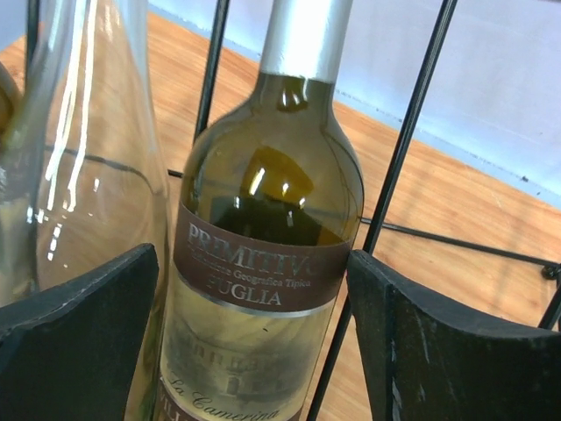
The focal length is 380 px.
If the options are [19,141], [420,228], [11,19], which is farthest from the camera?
[11,19]

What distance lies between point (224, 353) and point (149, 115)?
10.4 cm

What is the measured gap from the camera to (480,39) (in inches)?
11.62

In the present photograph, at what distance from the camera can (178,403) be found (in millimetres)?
149

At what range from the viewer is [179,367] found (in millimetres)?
145

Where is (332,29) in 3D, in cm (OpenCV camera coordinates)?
(1.5, -5.3, 11.0)

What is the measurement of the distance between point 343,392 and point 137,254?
196 millimetres

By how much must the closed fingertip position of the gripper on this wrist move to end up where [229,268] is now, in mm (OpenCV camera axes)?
(-5, 2, -28)

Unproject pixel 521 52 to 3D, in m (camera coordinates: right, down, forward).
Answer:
(0.182, -0.119, 0.288)

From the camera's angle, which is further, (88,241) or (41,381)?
(88,241)

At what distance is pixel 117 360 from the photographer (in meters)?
0.108

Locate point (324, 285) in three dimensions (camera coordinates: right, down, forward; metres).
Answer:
(0.015, 0.025, 0.129)

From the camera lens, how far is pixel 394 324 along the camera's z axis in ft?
0.304

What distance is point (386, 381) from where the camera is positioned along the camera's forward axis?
9.9 cm

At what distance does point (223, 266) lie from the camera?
0.397 ft

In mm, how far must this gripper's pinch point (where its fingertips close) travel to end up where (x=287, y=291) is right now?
31

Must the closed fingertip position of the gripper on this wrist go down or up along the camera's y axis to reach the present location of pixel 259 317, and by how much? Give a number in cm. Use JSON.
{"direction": "down", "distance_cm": 1.9}

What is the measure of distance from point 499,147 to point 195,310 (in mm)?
343

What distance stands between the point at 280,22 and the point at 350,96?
311 millimetres

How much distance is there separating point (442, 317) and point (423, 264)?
24.5 cm

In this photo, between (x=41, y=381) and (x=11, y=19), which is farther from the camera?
(x=11, y=19)

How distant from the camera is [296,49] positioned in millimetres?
111

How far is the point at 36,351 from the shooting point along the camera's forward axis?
0.070 m

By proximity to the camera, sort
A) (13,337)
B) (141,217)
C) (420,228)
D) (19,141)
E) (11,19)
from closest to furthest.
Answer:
(13,337), (19,141), (141,217), (420,228), (11,19)

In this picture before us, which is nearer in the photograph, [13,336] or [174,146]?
[13,336]

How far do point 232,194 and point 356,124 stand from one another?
279 mm

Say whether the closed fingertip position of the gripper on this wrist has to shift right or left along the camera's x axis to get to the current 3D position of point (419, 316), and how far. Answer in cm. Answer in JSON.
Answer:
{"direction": "right", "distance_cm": 4.1}
